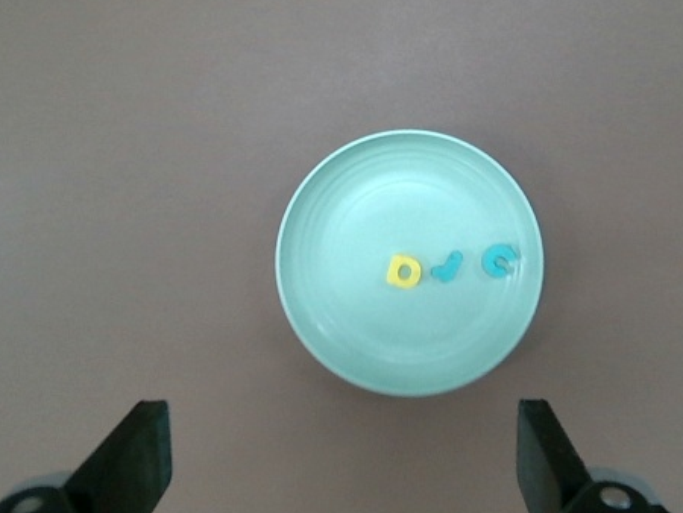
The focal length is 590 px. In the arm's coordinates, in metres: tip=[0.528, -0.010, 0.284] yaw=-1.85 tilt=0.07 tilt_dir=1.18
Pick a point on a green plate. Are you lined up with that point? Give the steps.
Green plate: pixel (419, 328)
Going straight down, the gripper lands at: (395, 241)
Gap right in the image ≈ 0.018 m
Gap up in the image ≈ -0.067 m
Image right, in the arm's axes = (cos(yaw), sin(yaw)) = (cos(-1.85), sin(-1.85)) = (-0.276, -0.961)
Image up, in the arm's axes = (-sin(yaw), cos(yaw)) = (0.961, -0.276)
Move = gap right * image right + gap up * image up = 0.018 * (-0.276, -0.961) + (-0.067) * (0.961, -0.276) = (-0.069, 0.001) m
Goal = tip + move = (0.528, -0.010) + (-0.069, 0.001) = (0.459, -0.009) m
Distance to move = sqrt((-0.069)^2 + 0.001^2) = 0.069 m
Lined up (within 0.02 m)? 0.069 >= 0.02, so no
